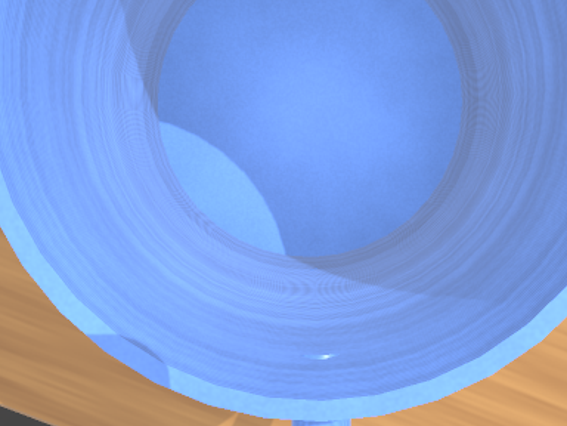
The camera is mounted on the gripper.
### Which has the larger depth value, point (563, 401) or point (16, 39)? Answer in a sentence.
Of point (563, 401) and point (16, 39), the camera is farther from point (563, 401).

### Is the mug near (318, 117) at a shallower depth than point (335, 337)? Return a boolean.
false

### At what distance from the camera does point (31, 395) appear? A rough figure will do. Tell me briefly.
The image puts point (31, 395) at a depth of 20 centimeters.

